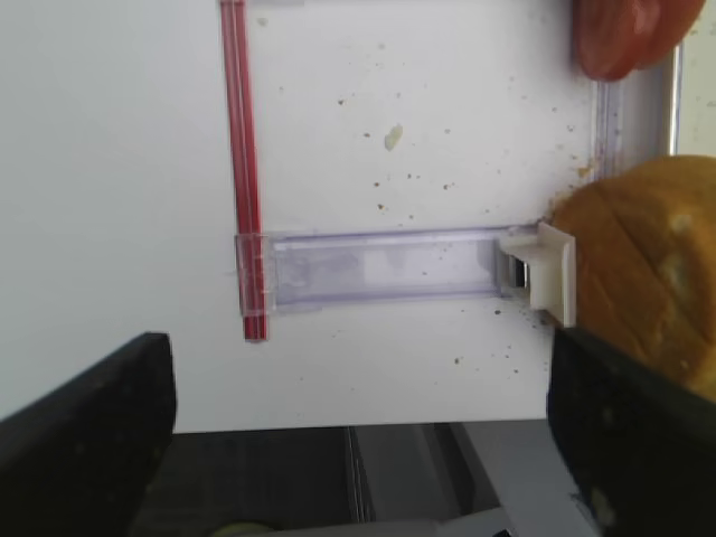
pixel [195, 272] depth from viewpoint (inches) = 10.2
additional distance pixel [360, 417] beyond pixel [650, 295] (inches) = 3.0
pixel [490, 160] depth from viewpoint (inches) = 10.0
